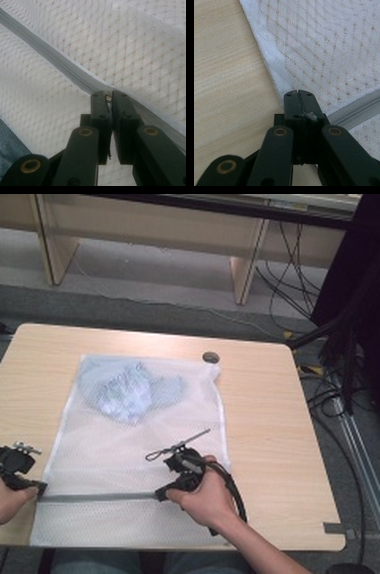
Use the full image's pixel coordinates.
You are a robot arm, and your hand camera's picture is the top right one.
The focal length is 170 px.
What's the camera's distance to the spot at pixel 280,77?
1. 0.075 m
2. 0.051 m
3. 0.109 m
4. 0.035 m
3. 0.109 m

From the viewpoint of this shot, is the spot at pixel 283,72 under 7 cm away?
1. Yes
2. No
2. No

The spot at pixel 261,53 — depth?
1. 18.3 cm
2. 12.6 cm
2. 12.6 cm

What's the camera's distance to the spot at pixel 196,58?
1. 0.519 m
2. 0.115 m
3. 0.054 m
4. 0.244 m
2. 0.115 m

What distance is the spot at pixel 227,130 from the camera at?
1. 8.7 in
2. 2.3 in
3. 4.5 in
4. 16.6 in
3. 4.5 in

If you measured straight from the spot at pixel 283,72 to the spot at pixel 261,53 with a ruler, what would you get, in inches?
1.1 in

